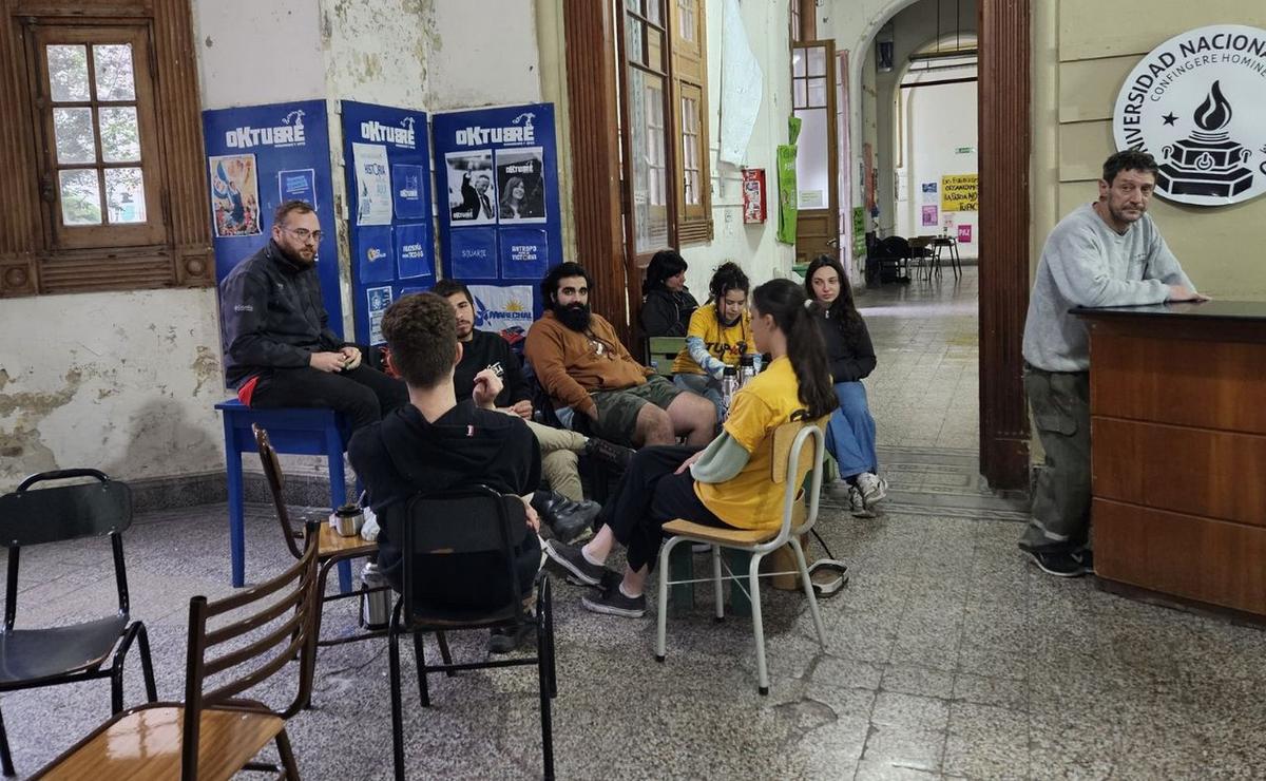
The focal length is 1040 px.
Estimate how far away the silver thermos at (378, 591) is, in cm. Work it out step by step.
Edge pixels: (374, 562), (373, 630)
Real size parallel to the image plane ≈ 22.8 cm
Apparent size = sqrt((374 - 373)^2 + (630 - 562)^2) = 68 px
Distance = focal length * real size / apparent size = 1040 * 22.8 / 68 = 348.7 cm
